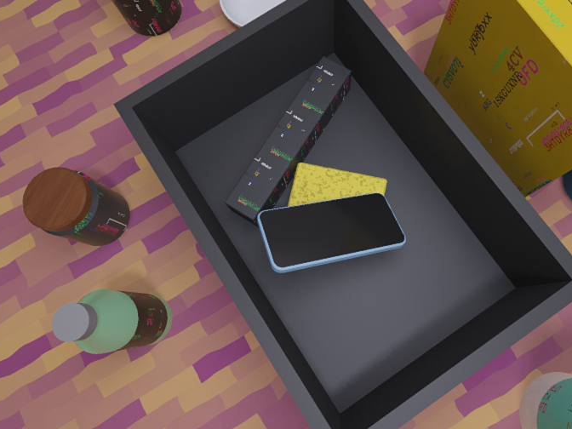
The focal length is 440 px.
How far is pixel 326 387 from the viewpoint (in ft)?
1.51

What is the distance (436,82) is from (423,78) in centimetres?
8.0

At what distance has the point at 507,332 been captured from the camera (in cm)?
34.6

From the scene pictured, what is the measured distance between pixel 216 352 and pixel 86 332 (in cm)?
16.3

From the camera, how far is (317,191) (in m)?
0.48

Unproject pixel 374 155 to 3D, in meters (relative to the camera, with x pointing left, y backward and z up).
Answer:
(-0.106, -0.512, 0.070)

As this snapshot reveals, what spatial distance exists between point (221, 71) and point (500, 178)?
292 mm

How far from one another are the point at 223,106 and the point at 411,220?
0.26 metres

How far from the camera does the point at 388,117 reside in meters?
0.51

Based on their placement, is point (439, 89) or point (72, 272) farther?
point (72, 272)

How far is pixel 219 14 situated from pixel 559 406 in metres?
0.58

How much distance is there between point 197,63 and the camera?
1.409 ft

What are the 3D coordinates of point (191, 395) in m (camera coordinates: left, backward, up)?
(0.101, -0.478, -0.195)

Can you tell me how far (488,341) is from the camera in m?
0.35

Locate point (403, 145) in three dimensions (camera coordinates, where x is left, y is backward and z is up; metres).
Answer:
(-0.140, -0.511, 0.082)

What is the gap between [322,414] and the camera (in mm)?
349

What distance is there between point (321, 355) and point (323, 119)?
0.26m

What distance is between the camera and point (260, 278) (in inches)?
19.47

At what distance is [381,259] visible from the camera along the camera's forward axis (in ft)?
1.59
